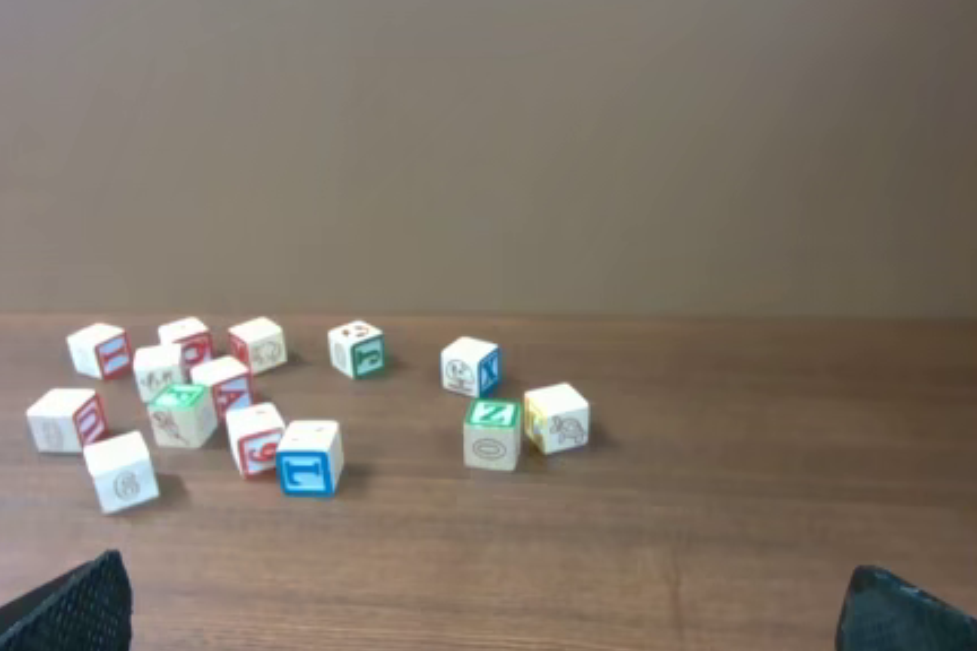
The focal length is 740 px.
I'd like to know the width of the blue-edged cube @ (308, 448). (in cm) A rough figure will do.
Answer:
4
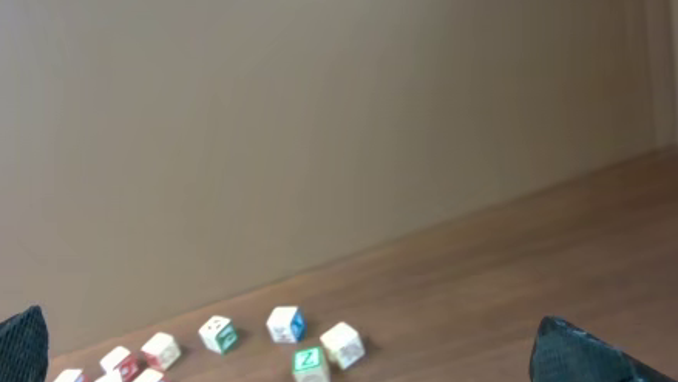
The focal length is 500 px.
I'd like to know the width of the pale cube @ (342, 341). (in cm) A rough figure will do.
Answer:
4
